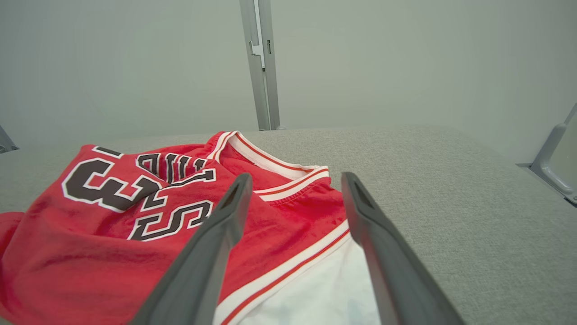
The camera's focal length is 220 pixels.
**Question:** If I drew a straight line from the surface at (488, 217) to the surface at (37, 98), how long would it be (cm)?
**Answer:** ~120.3cm

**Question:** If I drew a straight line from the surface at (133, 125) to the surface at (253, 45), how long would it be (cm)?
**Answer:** ~50.1cm

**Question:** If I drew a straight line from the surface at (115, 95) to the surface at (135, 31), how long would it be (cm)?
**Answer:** ~22.3cm

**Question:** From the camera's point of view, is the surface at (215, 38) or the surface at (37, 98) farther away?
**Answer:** The surface at (37, 98)

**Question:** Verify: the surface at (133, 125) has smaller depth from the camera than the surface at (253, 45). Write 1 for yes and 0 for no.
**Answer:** 0

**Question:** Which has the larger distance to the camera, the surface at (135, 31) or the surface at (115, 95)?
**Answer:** The surface at (115, 95)

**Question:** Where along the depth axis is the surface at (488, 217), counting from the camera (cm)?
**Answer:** ~23.1cm

